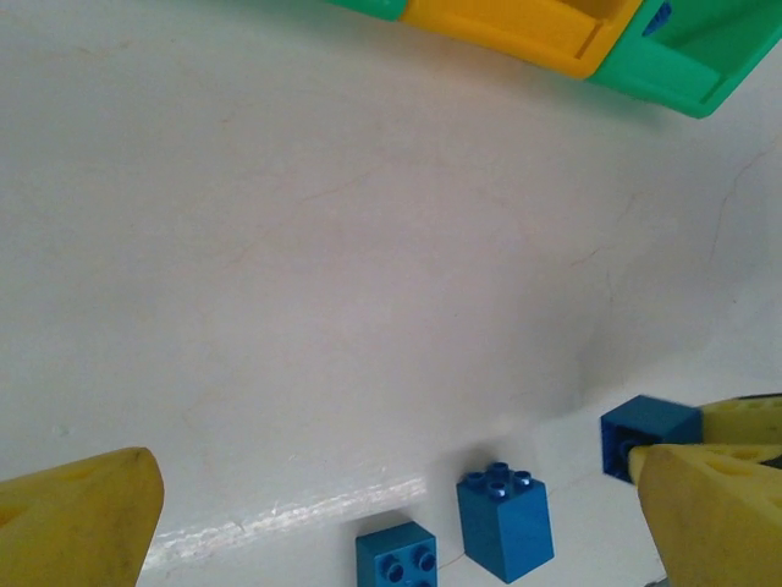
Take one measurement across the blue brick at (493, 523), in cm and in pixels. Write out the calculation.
True size ≈ 4.3 cm
Edges: (462, 528), (548, 516)
Apparent size = √((548 - 462)² + (528 - 516)²) = 87 px
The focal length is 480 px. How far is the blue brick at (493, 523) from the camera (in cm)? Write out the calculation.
Depth = focal length · true size / apparent size = 480 · 4.3 / 87 = 23.7 cm
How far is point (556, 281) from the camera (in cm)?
28.7
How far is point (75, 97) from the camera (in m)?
0.171
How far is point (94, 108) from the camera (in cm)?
17.4
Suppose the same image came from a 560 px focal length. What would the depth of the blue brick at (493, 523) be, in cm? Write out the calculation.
Depth = focal length · true size / apparent size = 560 · 4.3 / 87 = 27.7 cm
